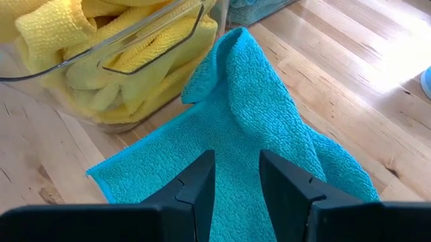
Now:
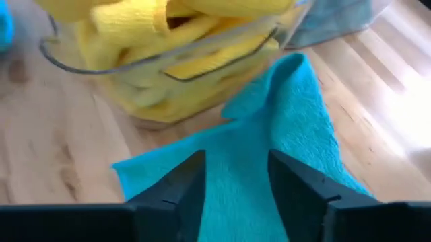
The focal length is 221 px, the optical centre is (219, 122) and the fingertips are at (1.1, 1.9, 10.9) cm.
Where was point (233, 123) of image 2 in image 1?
[195, 106]
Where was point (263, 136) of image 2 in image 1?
[225, 112]
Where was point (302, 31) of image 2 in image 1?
[246, 8]
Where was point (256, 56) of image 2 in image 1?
[196, 38]
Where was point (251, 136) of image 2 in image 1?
[215, 115]
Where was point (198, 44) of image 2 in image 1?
[125, 32]
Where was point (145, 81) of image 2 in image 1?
[90, 80]
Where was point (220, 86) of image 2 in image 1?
[173, 74]
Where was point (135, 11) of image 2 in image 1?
[52, 12]
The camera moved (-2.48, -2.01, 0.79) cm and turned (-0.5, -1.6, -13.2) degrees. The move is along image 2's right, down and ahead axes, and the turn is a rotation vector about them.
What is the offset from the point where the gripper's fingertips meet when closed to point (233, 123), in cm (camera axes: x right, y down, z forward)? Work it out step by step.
In image 1: (195, 106)
Lens distortion: small
With the camera's turn undone = (195, 106) rotated by (0.5, 1.6, 13.2) degrees = (206, 100)
Shift in x = 206 − 233 = -27 px
Pixels from centre = 206 − 219 = -13 px
Depth = (focal length × move right − pixels from centre × move ahead) ÷ shift = (221 × (-2.48) − (-13) × 0.79) ÷ (-27) = (-548.08 − (-10.27)) ÷ (-27) = -537.81 ÷ (-27) = 19.9 cm
Right of the camera = (x − centre x) × depth ÷ focal length = (233 − 219) × 19.9 ÷ 221 = 1.3 cm
Down from the camera = (y − centre y) × depth ÷ focal length = (123 − 122) × 19.9 ÷ 221 = 0.1 cm
From the fingertips = (right, down, depth) − fingertips = (1.3, 0.1, 19.9) − (1.1, 1.9, 10.9) = (0.2, -1.8, 9.0) cm
Between the fingers? no
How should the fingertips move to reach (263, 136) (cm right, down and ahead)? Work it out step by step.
In image 1: (225, 112)
Lens distortion: small
With the camera's turn undone = (225, 112) rotated by (0.5, 1.6, 13.2) degrees = (233, 112)
Shift in x = 233 − 263 = -30 px
Pixels from centre = 233 − 219 = 14 px
Depth = (focal length × move right − pixels from centre × move ahead) ÷ shift = (221 × (-2.48) − 14 × 0.79) ÷ (-30) = (-548.08 − 11.06) ÷ (-30) = -559.14 ÷ (-30) = 18.6 cm
Right of the camera = (x − centre x) × depth ÷ focal length = (263 − 219) × 18.6 ÷ 221 = 3.7 cm
Down from the camera = (y − centre y) × depth ÷ focal length = (136 − 122) × 18.6 ÷ 221 = 1.2 cm
From the fingertips = (right, down, depth) − fingertips = (3.7, 1.2, 18.6) − (1.1, 1.9, 10.9) = (2.6, -0.7, 7.7) cm
Between the fingers? no
